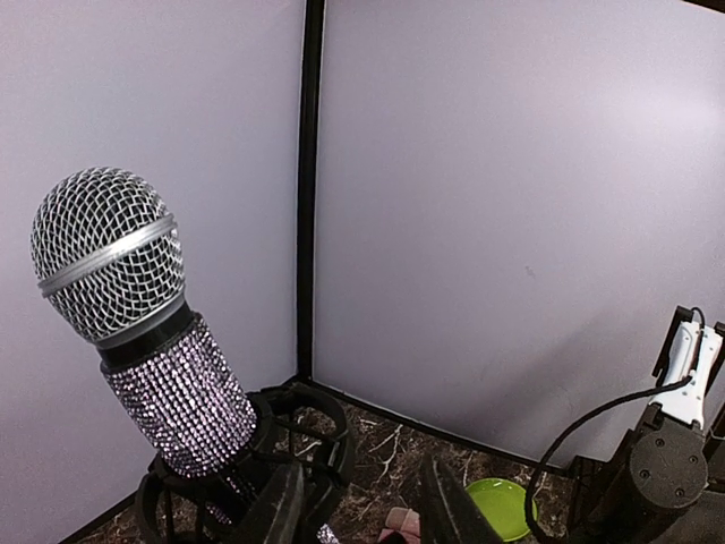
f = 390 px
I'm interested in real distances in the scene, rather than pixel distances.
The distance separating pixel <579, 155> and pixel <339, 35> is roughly 545 millimeters.
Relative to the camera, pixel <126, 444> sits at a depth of 568 millimeters.
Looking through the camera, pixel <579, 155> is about 569 millimeters away.
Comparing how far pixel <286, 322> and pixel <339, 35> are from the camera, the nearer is pixel <339, 35>.
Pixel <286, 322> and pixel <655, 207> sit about 829 millimeters from each other.
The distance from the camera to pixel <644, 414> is 260 millimeters.
